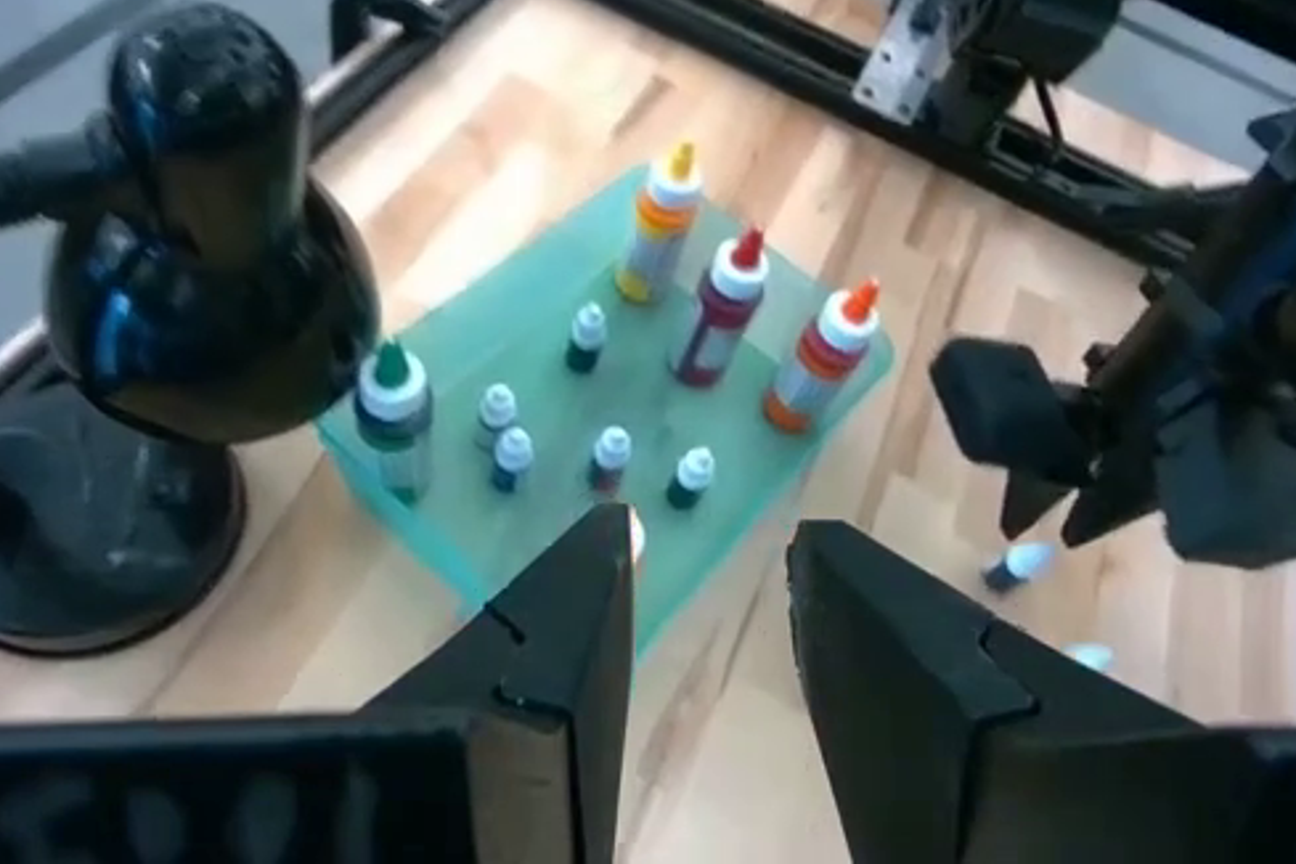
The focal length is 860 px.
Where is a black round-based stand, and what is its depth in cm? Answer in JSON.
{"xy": [67, 589], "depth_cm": 35.6}
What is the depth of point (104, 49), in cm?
166.7
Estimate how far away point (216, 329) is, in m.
0.313
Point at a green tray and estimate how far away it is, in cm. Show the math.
Location: (491, 337)
Endpoints: (471, 287), (744, 530)
Span in the image = √((744 − 471)² + (530 − 287)²) = 365 px
Actual span ≈ 21.2 cm
Depth = focal length × actual span / span in the image = 860 × 21.2 / 365 = 50.0 cm
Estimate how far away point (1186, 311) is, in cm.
32.9
